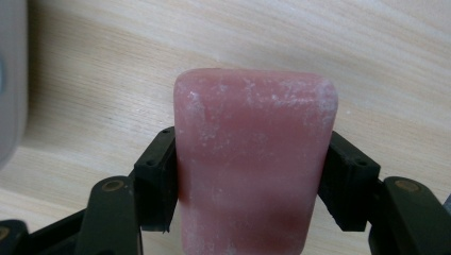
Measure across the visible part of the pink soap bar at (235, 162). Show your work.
Actual size ≈ 4.9 cm
Opposite edges: (178, 162), (322, 162)
Apparent size = 322 - 178 = 144 px
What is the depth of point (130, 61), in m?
0.12
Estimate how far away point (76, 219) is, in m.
0.07
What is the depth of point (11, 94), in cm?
9.2
